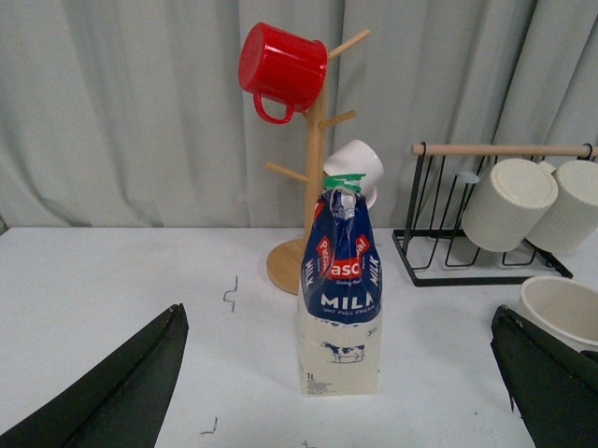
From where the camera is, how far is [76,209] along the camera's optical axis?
59.7cm

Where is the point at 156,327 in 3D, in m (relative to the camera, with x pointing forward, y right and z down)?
(0.087, -0.033, 0.023)

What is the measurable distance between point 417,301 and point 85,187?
50.8cm

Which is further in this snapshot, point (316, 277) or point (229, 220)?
point (229, 220)

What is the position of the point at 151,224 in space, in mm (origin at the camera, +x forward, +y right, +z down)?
(619, -245, -9)

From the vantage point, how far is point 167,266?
0.537 m

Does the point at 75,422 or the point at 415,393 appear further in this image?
the point at 415,393

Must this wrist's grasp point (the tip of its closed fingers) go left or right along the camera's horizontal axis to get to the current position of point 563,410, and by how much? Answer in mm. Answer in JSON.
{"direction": "right", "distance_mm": 46}

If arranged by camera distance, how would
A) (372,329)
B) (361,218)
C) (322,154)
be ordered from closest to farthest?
(361,218)
(372,329)
(322,154)

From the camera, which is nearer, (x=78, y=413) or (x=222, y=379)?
(x=78, y=413)

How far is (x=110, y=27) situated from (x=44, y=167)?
0.781ft

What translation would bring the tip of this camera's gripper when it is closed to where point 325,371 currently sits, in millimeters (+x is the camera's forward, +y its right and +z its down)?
(236, 15, 107)

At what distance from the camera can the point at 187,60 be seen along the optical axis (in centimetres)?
45.9

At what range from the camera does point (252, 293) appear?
1.605ft

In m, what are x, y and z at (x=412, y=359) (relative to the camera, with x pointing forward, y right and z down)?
(0.400, 0.122, 0.140)

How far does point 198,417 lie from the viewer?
1.116 ft

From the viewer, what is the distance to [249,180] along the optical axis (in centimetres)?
55.5

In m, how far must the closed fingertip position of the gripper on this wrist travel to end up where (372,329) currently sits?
0.223

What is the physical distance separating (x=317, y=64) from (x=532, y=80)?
1.042 feet

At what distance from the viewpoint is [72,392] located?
0.068 metres

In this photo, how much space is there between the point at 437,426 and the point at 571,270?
36.6 centimetres

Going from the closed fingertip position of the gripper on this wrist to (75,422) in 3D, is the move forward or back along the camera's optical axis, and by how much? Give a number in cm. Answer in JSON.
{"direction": "back", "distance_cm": 4.0}

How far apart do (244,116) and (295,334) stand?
28.7 cm

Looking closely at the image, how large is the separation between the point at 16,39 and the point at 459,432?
2.102 feet

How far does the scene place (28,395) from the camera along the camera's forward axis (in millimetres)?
360

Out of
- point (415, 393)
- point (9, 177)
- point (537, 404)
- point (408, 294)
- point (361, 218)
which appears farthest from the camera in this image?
point (9, 177)

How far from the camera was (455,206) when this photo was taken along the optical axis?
23.22 inches
